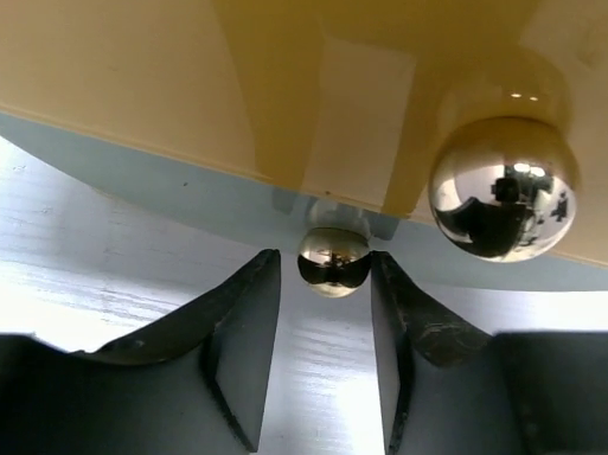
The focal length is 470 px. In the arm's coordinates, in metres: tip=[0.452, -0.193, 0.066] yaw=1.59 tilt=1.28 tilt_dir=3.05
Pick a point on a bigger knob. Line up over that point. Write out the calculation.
Bigger knob: at (504, 187)
Going straight down, the gripper lands at: (324, 260)
Offset right in the picture ≈ 0.000 m
Offset up in the picture ≈ -0.010 m (measured parallel to the ground, though from here the point appears above the landing spot)
Picture right, in the arm's axes = (cos(yaw), sin(yaw)) = (cos(1.59), sin(1.59)) = (-0.019, 1.000)
Picture up, in the arm's axes = (-sin(yaw), cos(yaw)) = (-1.000, -0.019)
Move = offset right × picture right + offset up × picture up = 0.000 × (-0.019, 1.000) + (-0.010) × (-1.000, -0.019) = (0.010, 0.000) m
Goal = tip + move = (0.452, -0.193) + (0.010, 0.000) = (0.462, -0.193) m
Length of the move = √(0.010² + 0.000²) = 0.010 m
Lined up already (within 0.02 m)? 0.010 < 0.02, so yes
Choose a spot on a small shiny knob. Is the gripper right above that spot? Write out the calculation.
Small shiny knob: at (333, 261)
Going straight down, the gripper lands at: (324, 260)
Offset right in the picture ≈ -0.003 m
Offset up in the picture ≈ -0.004 m
Picture right, in the arm's axes = (cos(yaw), sin(yaw)) = (cos(1.59), sin(1.59)) = (-0.019, 1.000)
Picture up, in the arm's axes = (-sin(yaw), cos(yaw)) = (-1.000, -0.019)
Move = offset right × picture right + offset up × picture up = -0.003 × (-0.019, 1.000) + (-0.004) × (-1.000, -0.019) = (0.004, -0.003) m
Goal = tip + move = (0.452, -0.193) + (0.004, -0.003) = (0.456, -0.196) m
Length of the move = √(0.004² + (-0.003)²) = 0.005 m
Lined up (within 0.02 m)? 0.005 < 0.02, so yes
